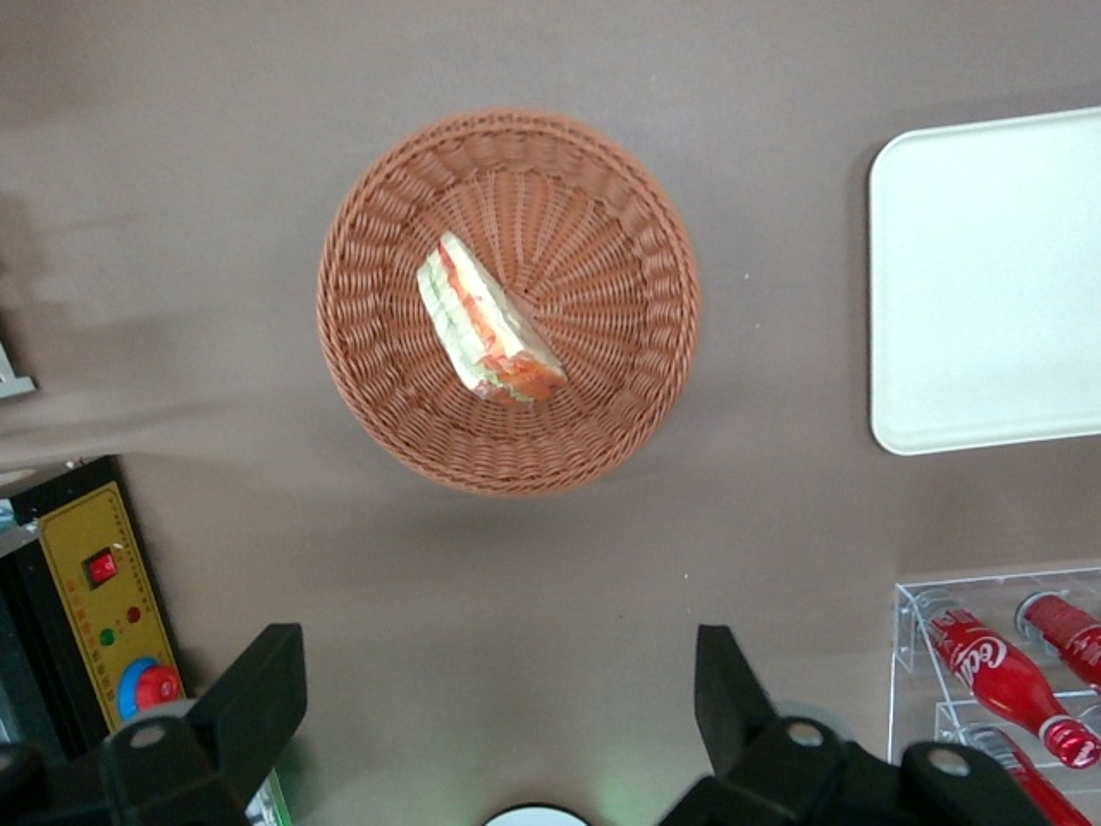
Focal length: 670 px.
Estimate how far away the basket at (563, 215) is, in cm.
50.8
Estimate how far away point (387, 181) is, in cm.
49.6
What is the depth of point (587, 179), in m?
0.514
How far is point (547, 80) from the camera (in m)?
0.522
